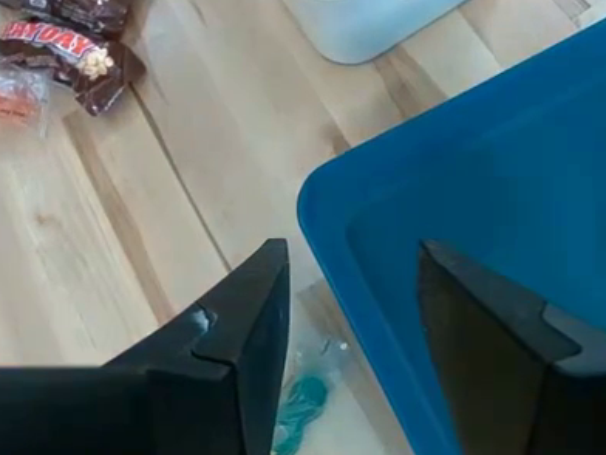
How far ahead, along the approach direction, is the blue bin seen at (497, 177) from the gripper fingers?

135 millimeters

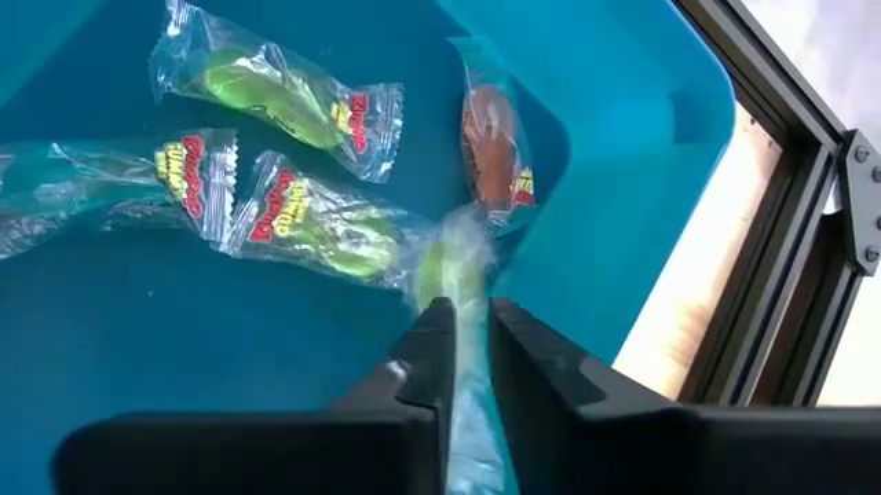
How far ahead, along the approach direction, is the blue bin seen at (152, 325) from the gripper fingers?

28 millimeters

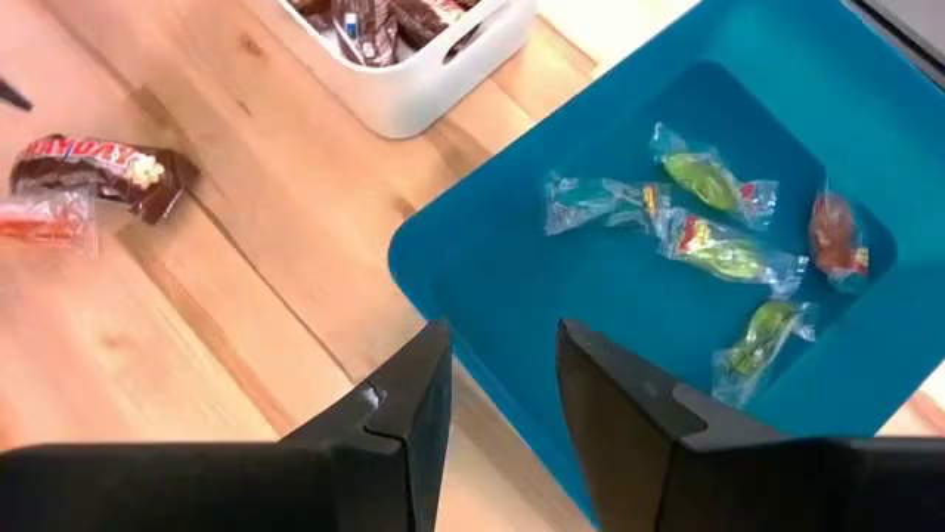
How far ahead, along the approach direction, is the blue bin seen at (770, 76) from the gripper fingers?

202 millimeters

